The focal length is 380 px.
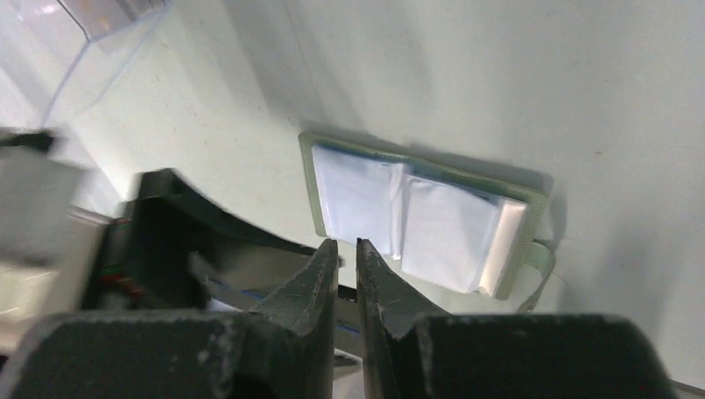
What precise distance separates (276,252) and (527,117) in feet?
0.496

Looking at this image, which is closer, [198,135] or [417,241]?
[417,241]

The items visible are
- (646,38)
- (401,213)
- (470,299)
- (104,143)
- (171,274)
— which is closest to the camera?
(646,38)

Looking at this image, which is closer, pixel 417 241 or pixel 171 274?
pixel 171 274

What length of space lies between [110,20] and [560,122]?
0.271 m

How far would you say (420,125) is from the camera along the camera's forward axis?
0.700 ft

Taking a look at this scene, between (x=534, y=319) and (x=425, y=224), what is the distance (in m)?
0.224

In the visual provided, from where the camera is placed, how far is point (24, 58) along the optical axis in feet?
1.250

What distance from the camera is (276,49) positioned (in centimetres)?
22.6

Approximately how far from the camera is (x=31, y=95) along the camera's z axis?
0.432 m

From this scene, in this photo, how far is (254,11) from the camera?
21.6 cm

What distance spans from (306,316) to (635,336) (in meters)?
0.053

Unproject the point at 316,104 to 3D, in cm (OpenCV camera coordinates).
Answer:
(-2.3, -6.0, 23.9)

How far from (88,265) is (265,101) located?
15.0 cm

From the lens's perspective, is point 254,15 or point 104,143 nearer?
point 254,15

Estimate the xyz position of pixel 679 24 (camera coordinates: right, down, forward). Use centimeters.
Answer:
(11.7, -6.3, 13.5)

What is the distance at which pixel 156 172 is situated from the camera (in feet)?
0.617

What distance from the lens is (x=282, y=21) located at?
0.211m

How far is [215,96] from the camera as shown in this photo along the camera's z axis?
0.923ft

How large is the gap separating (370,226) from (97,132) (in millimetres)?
336

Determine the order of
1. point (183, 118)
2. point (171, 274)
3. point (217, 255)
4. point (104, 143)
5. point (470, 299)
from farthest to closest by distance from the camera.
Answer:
point (104, 143) → point (183, 118) → point (470, 299) → point (217, 255) → point (171, 274)

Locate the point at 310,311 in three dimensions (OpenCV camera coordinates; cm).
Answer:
(-0.9, 2.3, 7.7)

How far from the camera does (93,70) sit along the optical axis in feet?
1.102
